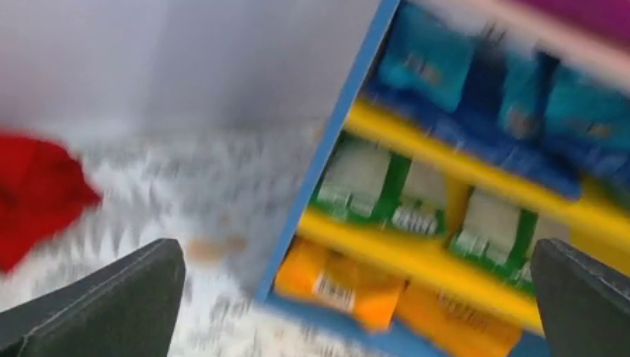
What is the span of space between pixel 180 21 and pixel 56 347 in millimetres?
665

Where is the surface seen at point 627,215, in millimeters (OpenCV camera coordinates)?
(269, 32, 495)

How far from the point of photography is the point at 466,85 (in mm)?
507

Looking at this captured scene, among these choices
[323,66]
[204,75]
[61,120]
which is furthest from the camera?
[323,66]

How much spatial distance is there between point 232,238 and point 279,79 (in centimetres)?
25.7

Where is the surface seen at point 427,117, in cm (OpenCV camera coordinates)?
(9.1, -4.9, 47.9)

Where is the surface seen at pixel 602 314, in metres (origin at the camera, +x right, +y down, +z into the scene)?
(0.051, 0.024, 0.103)

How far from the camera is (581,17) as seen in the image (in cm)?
39.6

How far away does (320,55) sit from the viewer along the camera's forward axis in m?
0.859

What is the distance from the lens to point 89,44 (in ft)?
2.229

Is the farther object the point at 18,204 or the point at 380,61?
the point at 18,204

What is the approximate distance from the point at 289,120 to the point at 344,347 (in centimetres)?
37.6

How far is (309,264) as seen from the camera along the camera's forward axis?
62.0 cm

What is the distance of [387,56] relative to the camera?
0.504m

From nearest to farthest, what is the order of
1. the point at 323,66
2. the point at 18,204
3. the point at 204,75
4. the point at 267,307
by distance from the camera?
the point at 18,204 → the point at 267,307 → the point at 204,75 → the point at 323,66

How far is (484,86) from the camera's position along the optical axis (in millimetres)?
510

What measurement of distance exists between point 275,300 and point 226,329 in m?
0.061

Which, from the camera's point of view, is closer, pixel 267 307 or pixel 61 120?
pixel 267 307

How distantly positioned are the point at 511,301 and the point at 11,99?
1.875ft

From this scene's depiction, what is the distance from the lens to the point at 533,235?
631 mm

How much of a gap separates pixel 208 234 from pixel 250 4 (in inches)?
10.98

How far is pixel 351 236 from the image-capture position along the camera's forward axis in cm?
57.3

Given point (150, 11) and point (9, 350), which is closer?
point (9, 350)
